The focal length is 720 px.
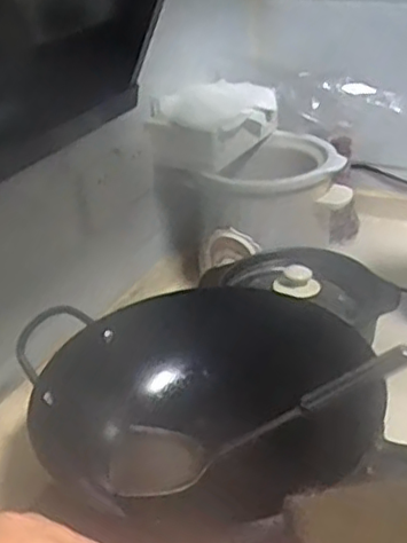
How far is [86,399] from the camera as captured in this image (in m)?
0.751

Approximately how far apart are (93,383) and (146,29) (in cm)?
41.0

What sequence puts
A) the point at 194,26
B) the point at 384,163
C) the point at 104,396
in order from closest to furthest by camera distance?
the point at 104,396 < the point at 194,26 < the point at 384,163

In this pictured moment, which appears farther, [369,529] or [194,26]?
[194,26]

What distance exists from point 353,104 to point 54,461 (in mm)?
793

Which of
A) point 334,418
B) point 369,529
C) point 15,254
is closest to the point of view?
point 369,529

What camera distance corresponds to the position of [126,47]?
0.845 m

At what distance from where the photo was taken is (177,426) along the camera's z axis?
2.589ft

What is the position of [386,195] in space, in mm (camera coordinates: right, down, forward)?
(347, -144, 1353)

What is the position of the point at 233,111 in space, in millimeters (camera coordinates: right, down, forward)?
(44, -236, 1067)

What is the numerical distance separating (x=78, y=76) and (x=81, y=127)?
68 mm

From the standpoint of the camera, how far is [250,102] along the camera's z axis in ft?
3.568

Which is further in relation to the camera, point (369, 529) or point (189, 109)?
point (189, 109)

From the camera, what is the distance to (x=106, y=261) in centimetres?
103.3

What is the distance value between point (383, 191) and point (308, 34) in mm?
344

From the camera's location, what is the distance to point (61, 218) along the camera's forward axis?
92.7 cm

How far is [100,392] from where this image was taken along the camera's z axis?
766 millimetres

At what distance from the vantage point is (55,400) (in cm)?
72.8

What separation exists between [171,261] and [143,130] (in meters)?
0.219

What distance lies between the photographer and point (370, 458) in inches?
24.53

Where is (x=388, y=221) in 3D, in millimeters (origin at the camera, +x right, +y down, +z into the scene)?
(357, -97, 1382)

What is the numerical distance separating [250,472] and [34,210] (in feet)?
1.367

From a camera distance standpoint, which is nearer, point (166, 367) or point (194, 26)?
point (166, 367)
